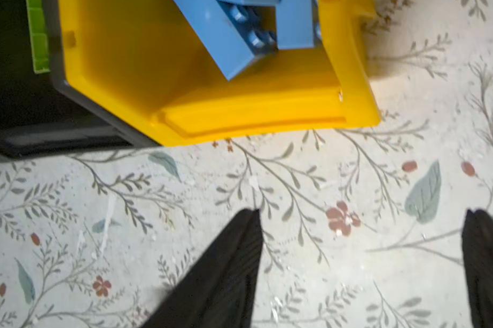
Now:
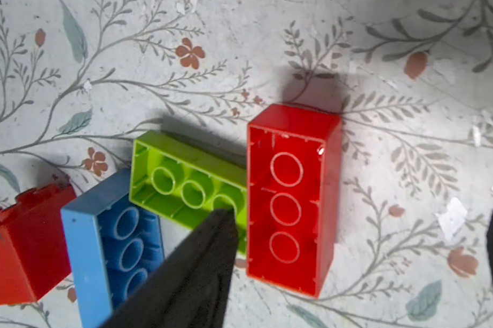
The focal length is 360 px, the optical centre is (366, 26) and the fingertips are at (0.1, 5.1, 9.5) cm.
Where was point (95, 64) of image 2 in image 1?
[40, 303]
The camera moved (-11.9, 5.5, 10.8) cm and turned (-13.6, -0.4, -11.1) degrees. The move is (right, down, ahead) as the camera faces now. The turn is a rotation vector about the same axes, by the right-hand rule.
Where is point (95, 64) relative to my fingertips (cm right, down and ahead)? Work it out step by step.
In image 1: (40, 303)
Lens distortion: small, but non-square pixels can throw off triangulation
Estimated depth ≈ 17.8 cm
Right of the camera = (x - centre x) · depth / focal length = (95 - 366) · 17.8 / 360 = -13.4 cm
Down from the camera = (y - centre y) · depth / focal length = (64 - 26) · 17.8 / 360 = 1.9 cm
Offset = (right, down, depth) - fingertips = (-13.4, 1.9, 17.8) - (0.1, 5.1, 9.5) = (-13.5, -3.2, 8.3) cm
If I closed now, would that point be between the fingertips? no
